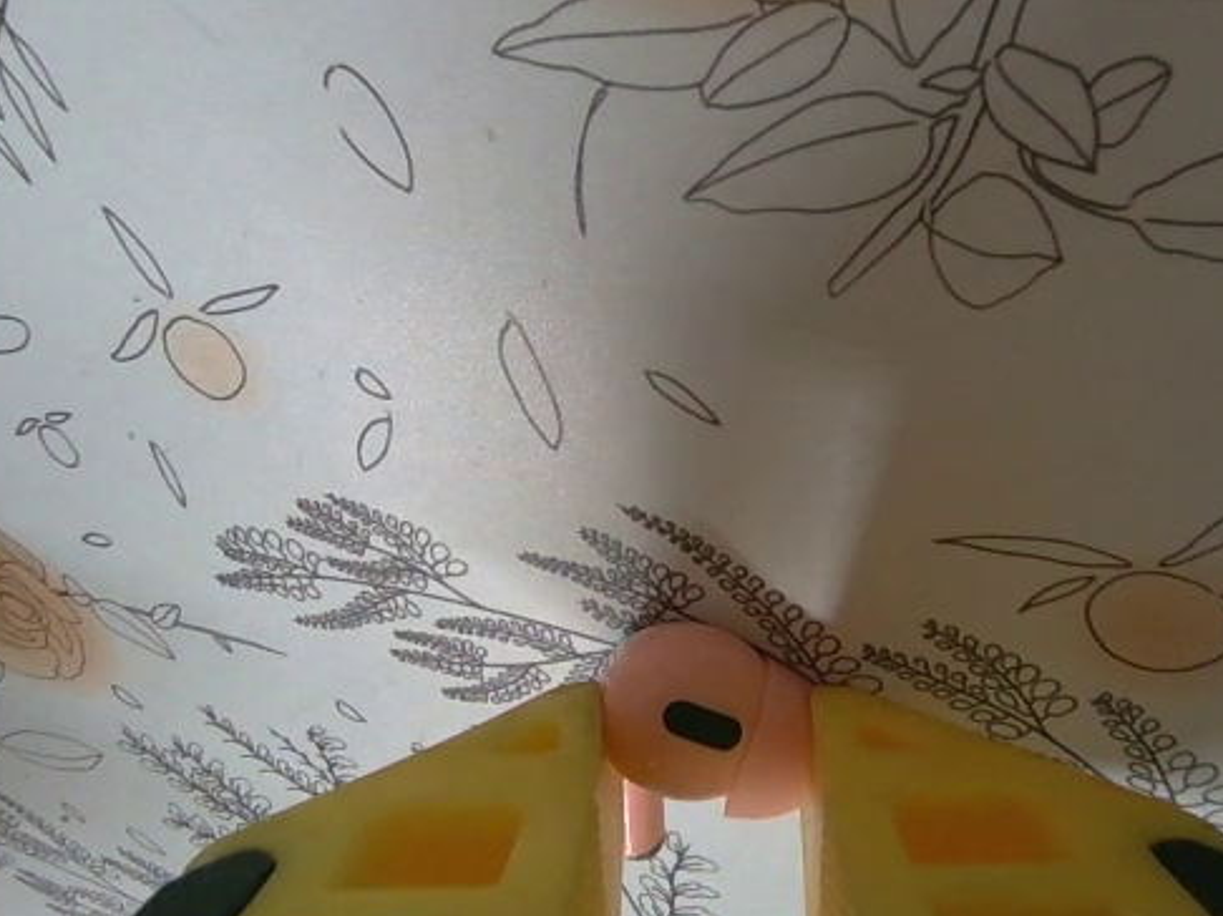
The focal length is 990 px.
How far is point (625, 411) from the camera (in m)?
0.084
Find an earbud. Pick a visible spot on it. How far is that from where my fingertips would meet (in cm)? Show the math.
Where the fingertips would meet: pixel (709, 733), depth: about 9.3 cm
Earbud: pixel (708, 718), depth: about 8.8 cm
Ahead = object depth - fingertip depth = 8.8 - 9.3 = -0.5 cm
Right of the fingertips: about 0.0 cm
Down from the fingertips: about -0.3 cm
Distance = sqrt(ahead^2 + right^2 + down^2) = sqrt((-0.5)^2 + 0.0^2 + (-0.3)^2) = 0.6 cm
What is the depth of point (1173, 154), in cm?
6.2
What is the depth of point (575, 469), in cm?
8.9
